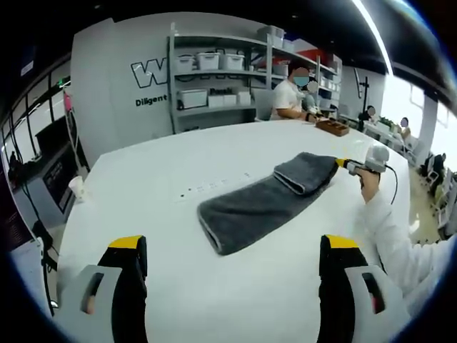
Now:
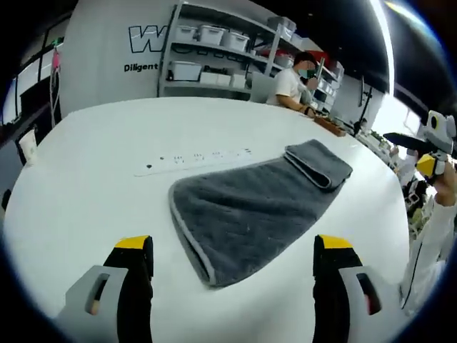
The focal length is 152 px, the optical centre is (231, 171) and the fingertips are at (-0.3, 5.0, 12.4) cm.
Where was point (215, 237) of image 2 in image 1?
[223, 230]
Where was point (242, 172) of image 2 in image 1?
[240, 192]
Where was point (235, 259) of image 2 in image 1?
[233, 240]
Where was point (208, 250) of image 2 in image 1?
[219, 236]
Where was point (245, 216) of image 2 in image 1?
[242, 218]
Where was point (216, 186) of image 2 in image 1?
[223, 203]
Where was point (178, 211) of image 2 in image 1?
[203, 219]
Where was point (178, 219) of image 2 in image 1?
[204, 223]
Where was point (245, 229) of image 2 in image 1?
[241, 225]
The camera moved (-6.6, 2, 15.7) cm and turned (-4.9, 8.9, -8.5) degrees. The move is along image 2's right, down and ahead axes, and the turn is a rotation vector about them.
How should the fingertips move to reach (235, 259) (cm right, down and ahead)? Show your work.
Match in image 1: (233, 240)
Lens distortion: significant, but it mostly cancels in the depth
With the camera's turn undone = (233, 240) rotated by (4.9, -8.9, 8.5) degrees = (201, 224)
Shift in y = 224 - 259 = -35 px
Pixels from centre = 224 - 171 = 53 px
Depth = (focal length * move down - pixels from centre * move ahead) / shift = (152 * 2 - 53 * 15.7) / (-35) = (304 - 832.1) / (-35) = -528.1 / (-35) = 15.1 cm
Right of the camera ~ 0.4 cm
Down from the camera ~ 10.0 cm
From the fingertips = (right, down, depth) - fingertips = (0.4, 10.0, 15.1) - (-0.3, 5.0, 12.4) = (0.7, 5.0, 2.7) cm
Between the fingers? no
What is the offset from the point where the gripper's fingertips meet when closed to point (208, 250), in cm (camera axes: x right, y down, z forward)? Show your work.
Match in image 1: (219, 236)
Lens distortion: small
With the camera's turn undone = (219, 236) rotated by (4.9, -8.9, 8.5) degrees = (187, 219)
Shift in y = 219 - 250 = -31 px
Pixels from centre = 219 - 171 = 48 px
Depth = (focal length * move down - pixels from centre * move ahead) / shift = (152 * 2 - 48 * 15.7) / (-31) = (304 - 753.6) / (-31) = -449.6 / (-31) = 14.5 cm
Right of the camera ~ -2.4 cm
Down from the camera ~ 8.4 cm
From the fingertips = (right, down, depth) - fingertips = (-2.4, 8.4, 14.5) - (-0.3, 5.0, 12.4) = (-2.1, 3.4, 2.1) cm
Between the fingers? no
